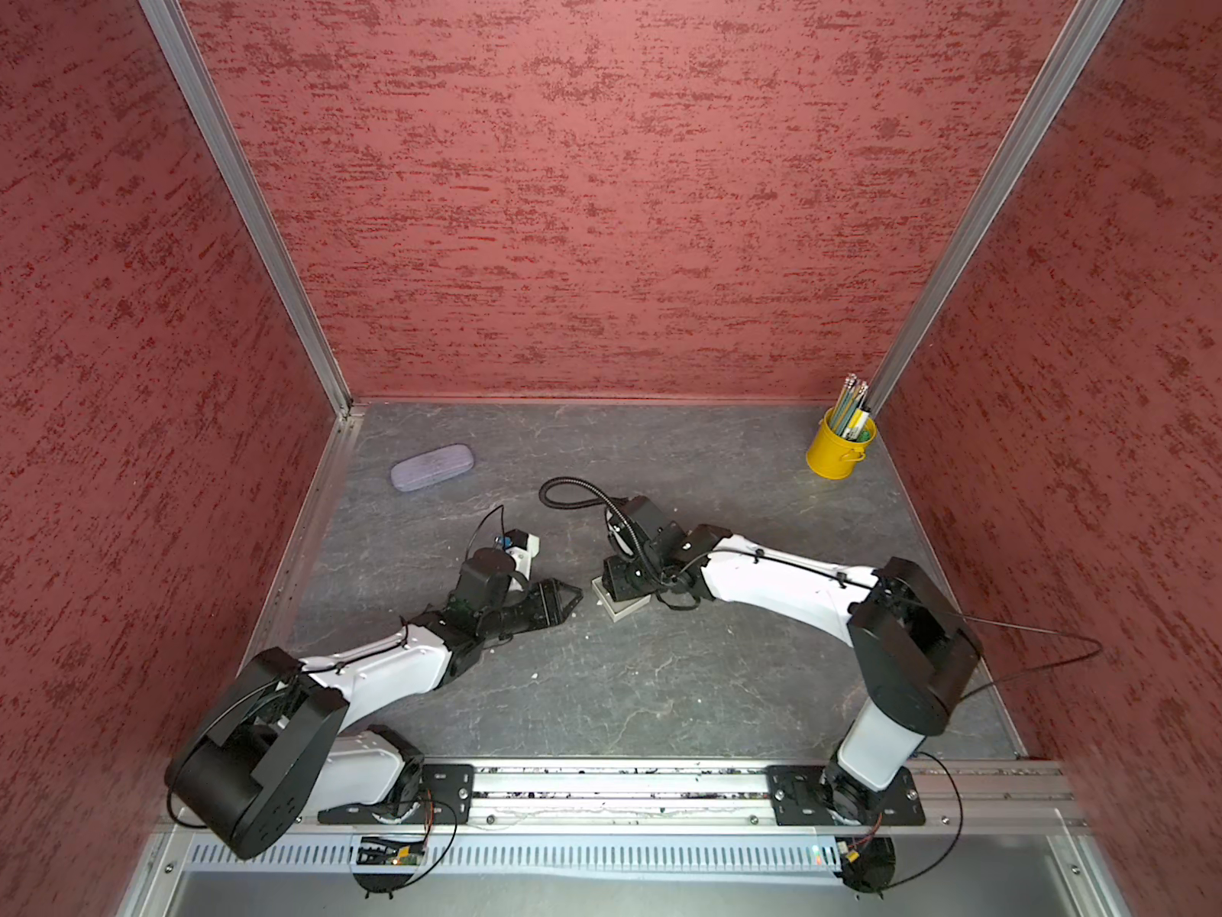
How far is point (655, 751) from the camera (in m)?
0.797
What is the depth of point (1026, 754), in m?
0.839
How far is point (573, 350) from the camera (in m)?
1.147
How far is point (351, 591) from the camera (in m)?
0.952
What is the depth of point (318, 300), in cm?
106.5
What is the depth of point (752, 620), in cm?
92.3
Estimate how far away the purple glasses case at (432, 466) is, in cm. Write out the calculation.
Edges: (389, 480), (474, 452)
Real span ≈ 17.1 cm
Span in pixels = √((474 - 389)² + (480 - 452)²) = 89 px
Focal length ≈ 550 px
Depth = focal length × real span / span in pixels = 550 × 17.1 / 89 = 105.7 cm
